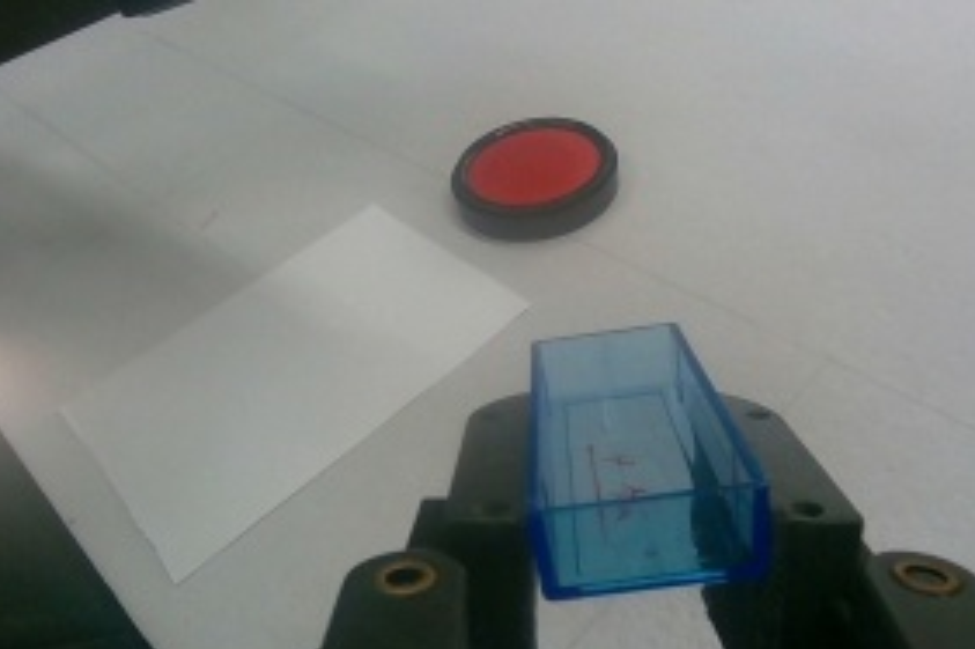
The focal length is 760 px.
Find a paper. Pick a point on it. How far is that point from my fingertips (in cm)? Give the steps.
Where the fingertips would meet: at (610, 459), depth ≈ 11.2 cm
Paper: at (230, 411), depth ≈ 26.6 cm
Forward = object depth − fingertip depth = 26.6 − 11.2 = 15.4 cm
Right of the fingertips ≈ -12.2 cm
Down from the fingertips ≈ -0.8 cm
Total distance = √(forward² + right² + down²) = √(15.4² + (-12.2)² + (-0.8)²) = 19.7 cm
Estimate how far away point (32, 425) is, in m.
0.276
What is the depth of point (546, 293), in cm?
28.0
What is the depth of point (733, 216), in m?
0.291
